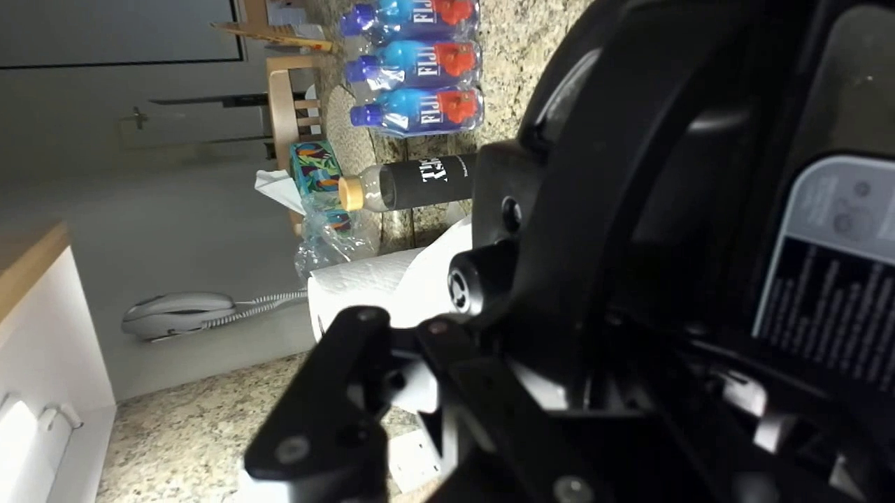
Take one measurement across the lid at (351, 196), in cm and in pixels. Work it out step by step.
Real span ≈ 4.8 cm
Endpoints: (351, 176), (351, 210)
Apparent span = 210 - 176 = 34 px
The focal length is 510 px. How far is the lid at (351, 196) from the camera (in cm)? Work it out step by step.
Distance = focal length · real span / apparent span = 510 · 4.8 / 34 = 72.0 cm
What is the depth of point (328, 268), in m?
0.783
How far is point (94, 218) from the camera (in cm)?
325.5
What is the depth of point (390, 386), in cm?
13.1
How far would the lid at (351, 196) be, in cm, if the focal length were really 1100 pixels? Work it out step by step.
Distance = focal length · real span / apparent span = 1100 · 4.8 / 34 = 155.3 cm
